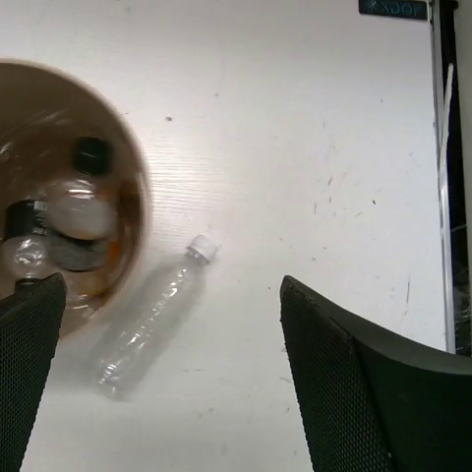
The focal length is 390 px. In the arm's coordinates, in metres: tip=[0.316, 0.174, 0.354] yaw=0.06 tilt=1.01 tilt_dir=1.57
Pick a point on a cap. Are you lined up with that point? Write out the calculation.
Cap: pixel (202, 245)
Going straight down, the gripper lands at: (156, 285)
Gap right in the picture ≈ 0.057 m
Gap up in the picture ≈ 0.053 m
Picture right, in the arm's axes = (cos(yaw), sin(yaw)) = (cos(0.06), sin(0.06)) = (0.998, 0.060)
Picture up, in the arm's axes = (-sin(yaw), cos(yaw)) = (-0.060, 0.998)
Move = gap right × picture right + gap up × picture up = 0.057 × (0.998, 0.060) + 0.053 × (-0.060, 0.998) = (0.054, 0.056) m
Target = tip + move = (0.316, 0.174) + (0.054, 0.056) = (0.370, 0.230) m
Distance to move = √(0.054² + 0.056²) = 0.078 m
Lined up (within 0.02 m)? 0.078 ≥ 0.02, so no
